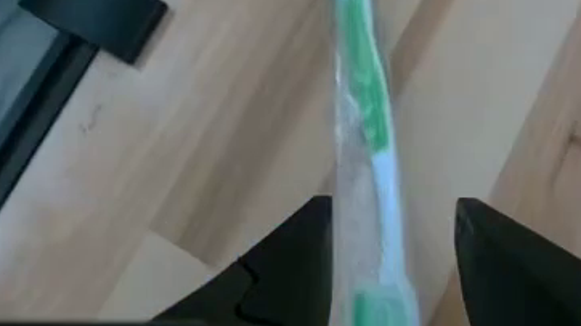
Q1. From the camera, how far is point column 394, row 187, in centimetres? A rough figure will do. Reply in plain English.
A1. From the lens, point column 394, row 187 is about 14cm away.

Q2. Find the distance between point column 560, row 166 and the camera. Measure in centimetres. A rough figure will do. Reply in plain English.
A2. The depth of point column 560, row 166 is 13cm.

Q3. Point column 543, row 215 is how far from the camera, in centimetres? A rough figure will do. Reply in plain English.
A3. Measured from the camera, point column 543, row 215 is 13cm away.

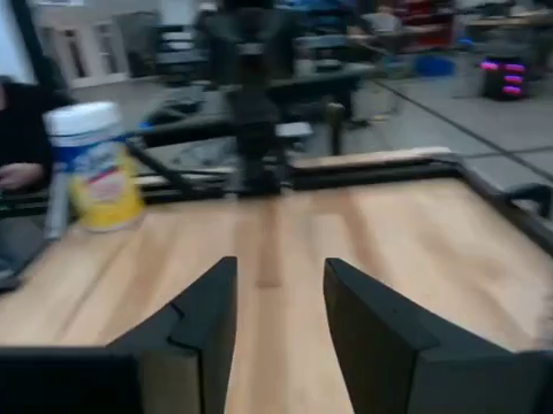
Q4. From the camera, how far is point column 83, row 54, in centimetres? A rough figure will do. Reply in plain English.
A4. From the lens, point column 83, row 54 is about 494cm away.

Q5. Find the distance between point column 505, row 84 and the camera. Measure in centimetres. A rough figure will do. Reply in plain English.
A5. The depth of point column 505, row 84 is 436cm.

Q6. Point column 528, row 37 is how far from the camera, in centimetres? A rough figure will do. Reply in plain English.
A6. Measured from the camera, point column 528, row 37 is 448cm away.

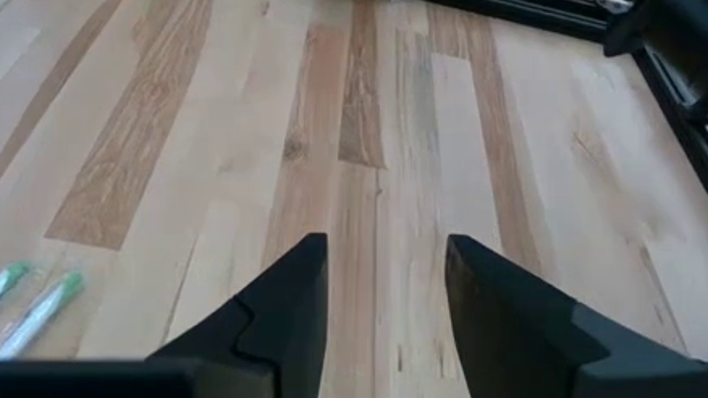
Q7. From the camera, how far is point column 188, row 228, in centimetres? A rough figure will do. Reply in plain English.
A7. From the lens, point column 188, row 228 is about 35cm away.

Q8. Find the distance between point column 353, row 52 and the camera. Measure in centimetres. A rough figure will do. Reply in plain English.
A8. The depth of point column 353, row 52 is 51cm.

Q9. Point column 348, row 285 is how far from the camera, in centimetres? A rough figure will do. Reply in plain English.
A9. Measured from the camera, point column 348, row 285 is 35cm away.

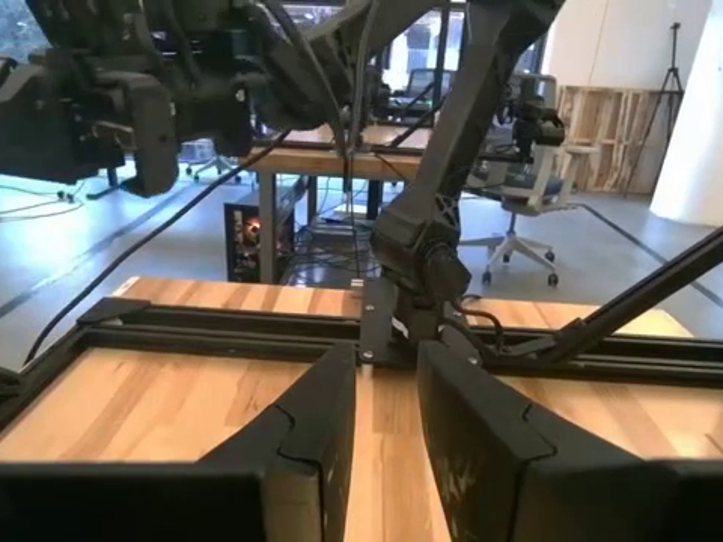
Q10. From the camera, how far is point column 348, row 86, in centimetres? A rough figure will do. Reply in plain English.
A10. From the lens, point column 348, row 86 is about 38cm away.

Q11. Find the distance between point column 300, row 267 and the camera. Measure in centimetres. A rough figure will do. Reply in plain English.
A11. The depth of point column 300, row 267 is 234cm.

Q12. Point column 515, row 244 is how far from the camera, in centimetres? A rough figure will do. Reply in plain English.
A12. Measured from the camera, point column 515, row 244 is 312cm away.

